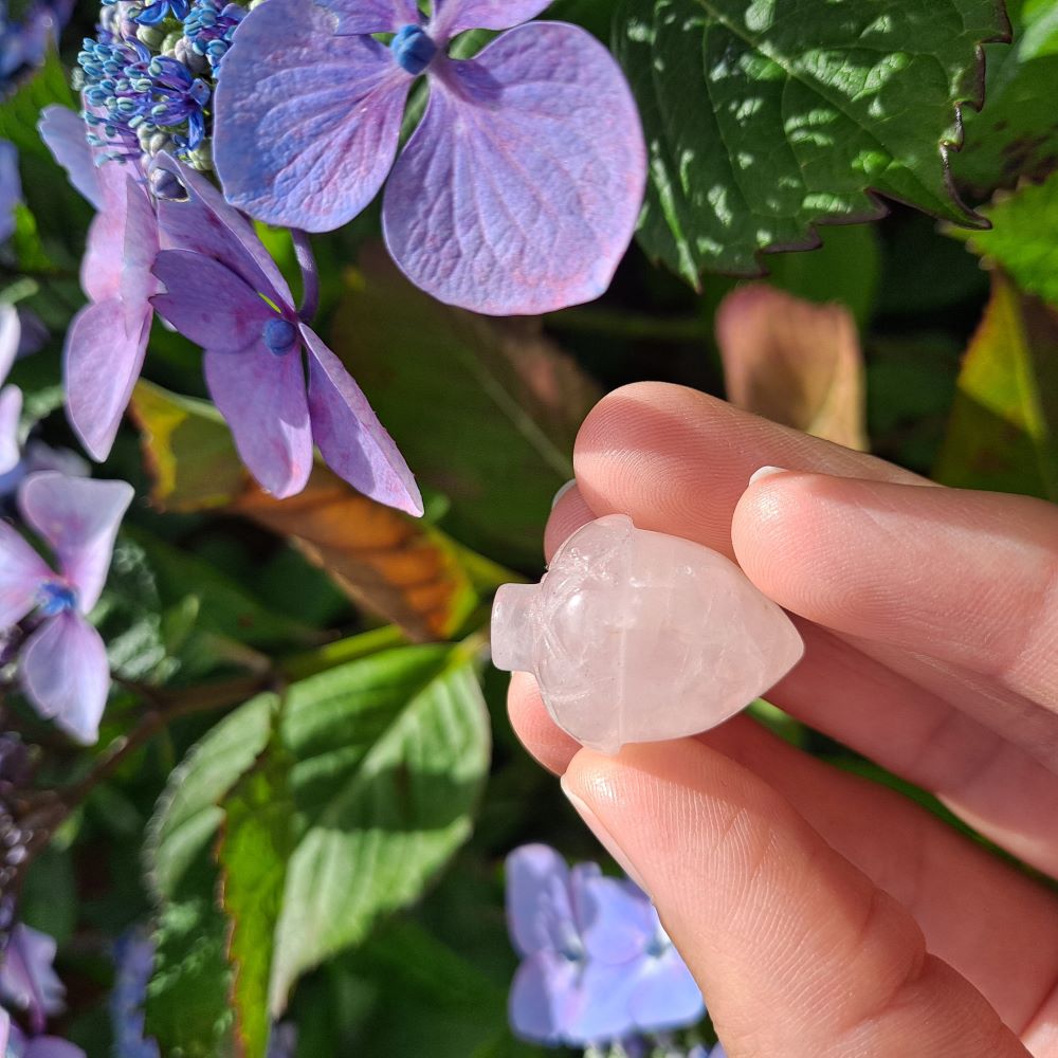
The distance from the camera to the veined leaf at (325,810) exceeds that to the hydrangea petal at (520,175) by 71 millimetres.
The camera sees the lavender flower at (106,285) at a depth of 158 millimetres.
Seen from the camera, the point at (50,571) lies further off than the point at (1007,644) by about 30 millimetres.
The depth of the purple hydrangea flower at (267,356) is 150 millimetres.
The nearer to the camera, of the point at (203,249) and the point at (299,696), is the point at (203,249).
